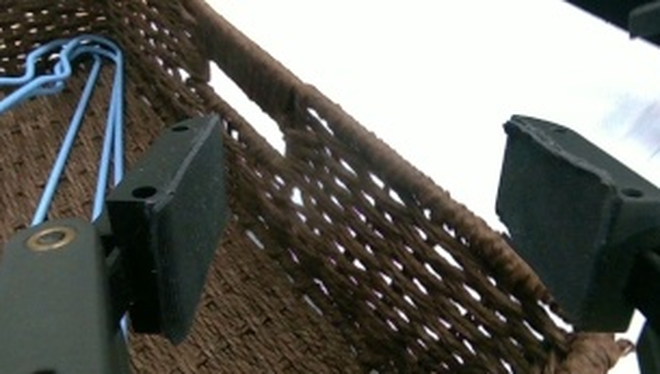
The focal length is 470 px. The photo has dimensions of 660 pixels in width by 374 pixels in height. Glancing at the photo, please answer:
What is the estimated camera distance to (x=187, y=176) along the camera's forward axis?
0.287 ft

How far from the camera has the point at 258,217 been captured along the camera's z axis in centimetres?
27.6

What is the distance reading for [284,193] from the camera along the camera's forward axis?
0.790 ft

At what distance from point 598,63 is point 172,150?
535mm

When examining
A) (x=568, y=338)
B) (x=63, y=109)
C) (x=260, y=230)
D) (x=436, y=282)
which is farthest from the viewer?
(x=63, y=109)

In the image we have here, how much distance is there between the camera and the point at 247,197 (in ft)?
0.902

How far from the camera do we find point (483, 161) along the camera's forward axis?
0.365 meters

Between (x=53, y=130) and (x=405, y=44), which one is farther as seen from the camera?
(x=405, y=44)

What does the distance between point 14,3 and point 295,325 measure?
0.286 meters

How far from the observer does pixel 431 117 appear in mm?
394

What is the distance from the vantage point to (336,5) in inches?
19.90

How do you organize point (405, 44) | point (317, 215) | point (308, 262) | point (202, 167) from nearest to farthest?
point (202, 167)
point (317, 215)
point (308, 262)
point (405, 44)

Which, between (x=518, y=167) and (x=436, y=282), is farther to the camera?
(x=436, y=282)

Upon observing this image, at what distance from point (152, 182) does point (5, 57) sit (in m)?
0.339

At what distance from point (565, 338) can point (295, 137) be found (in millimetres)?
136

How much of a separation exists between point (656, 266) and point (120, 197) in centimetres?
8.8

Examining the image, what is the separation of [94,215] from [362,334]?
166 mm

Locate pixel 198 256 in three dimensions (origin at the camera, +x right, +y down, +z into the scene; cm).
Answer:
(-2.6, 1.4, 9.2)

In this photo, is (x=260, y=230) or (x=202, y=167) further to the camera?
(x=260, y=230)

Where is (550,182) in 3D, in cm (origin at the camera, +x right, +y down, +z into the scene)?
(4.5, -0.1, 9.5)

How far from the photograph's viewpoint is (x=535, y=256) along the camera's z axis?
100 millimetres

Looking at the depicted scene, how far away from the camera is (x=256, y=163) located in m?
0.255

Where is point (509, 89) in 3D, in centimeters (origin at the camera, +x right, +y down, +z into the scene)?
(16.9, -9.2, 44.2)
